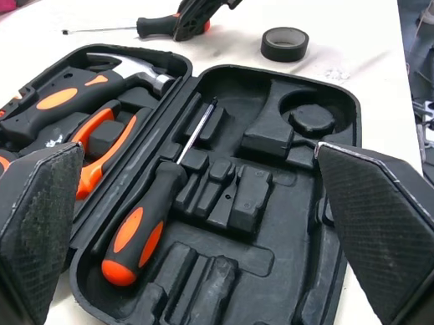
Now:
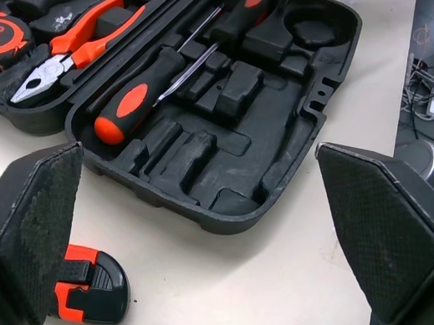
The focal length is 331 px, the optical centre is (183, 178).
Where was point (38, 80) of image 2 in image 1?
hidden
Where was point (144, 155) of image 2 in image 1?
[162, 302]
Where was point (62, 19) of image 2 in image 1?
[52, 143]
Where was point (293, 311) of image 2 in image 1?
out of view
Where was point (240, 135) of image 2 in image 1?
[261, 249]
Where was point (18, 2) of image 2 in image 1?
[6, 131]
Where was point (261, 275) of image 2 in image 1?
out of view
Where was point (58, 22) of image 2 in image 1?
[49, 148]
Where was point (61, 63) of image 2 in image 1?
hidden
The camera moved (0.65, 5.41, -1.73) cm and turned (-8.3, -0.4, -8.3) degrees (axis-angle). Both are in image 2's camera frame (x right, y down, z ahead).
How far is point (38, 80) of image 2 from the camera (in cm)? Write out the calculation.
Match in image 1: hidden, so can't triangulate
Depth ~ 24.3 cm
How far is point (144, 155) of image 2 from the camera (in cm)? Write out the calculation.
Match in image 1: (162, 302)
Lens distortion: small
With the camera's turn undone = (162, 302) rotated by (8.3, 0.4, 8.3) degrees = (152, 246)
Shift in y = 246 - 155 = 91 px
Pixels from centre = 246 - 178 = 68 px
Depth = (focal length * move down - pixels from centre * move ahead) / shift = (331 * 5.41 - 68 * (-1.73)) / 91 = (1790.71 - (-117.64)) / 91 = 1908.35 / 91 = 21.0 cm
